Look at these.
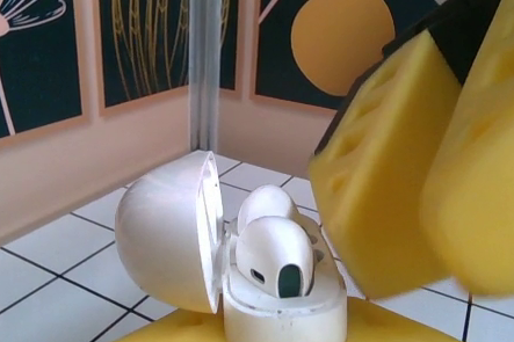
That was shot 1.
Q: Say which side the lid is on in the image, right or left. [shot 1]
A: left
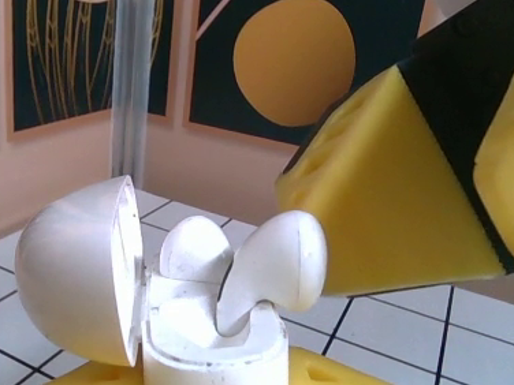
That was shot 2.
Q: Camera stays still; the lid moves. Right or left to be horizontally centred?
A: right
